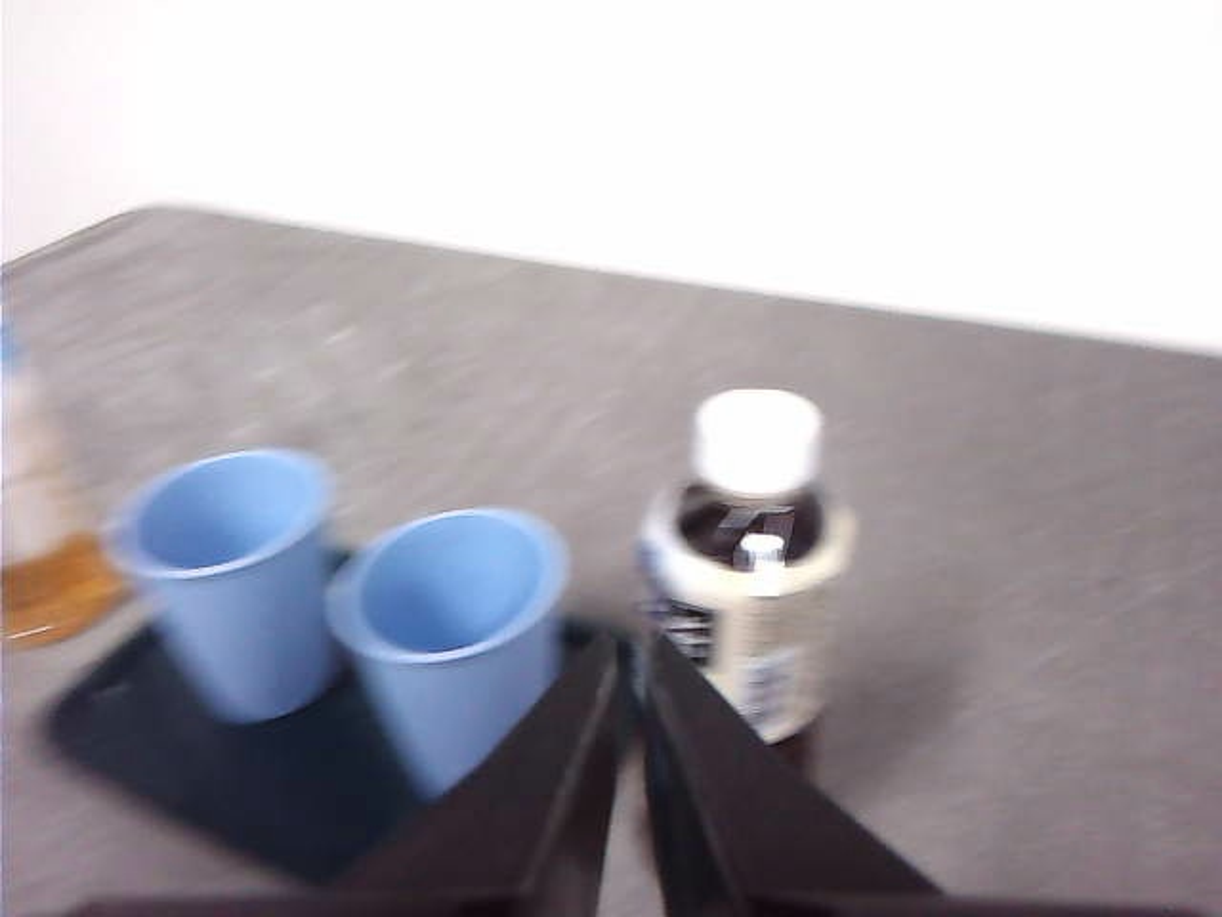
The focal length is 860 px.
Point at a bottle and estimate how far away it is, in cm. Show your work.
Pixel: (745, 545)
Endpoints: (640, 548), (825, 584)
Size in pixels = √((825 - 640)² + (584 - 548)²) = 188 px
Actual size ≈ 5.6 cm
Distance from the camera = focal length · actual size / size in pixels = 860 · 5.6 / 188 = 25.6 cm
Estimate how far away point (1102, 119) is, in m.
0.596
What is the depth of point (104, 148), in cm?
98.6
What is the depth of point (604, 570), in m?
0.491
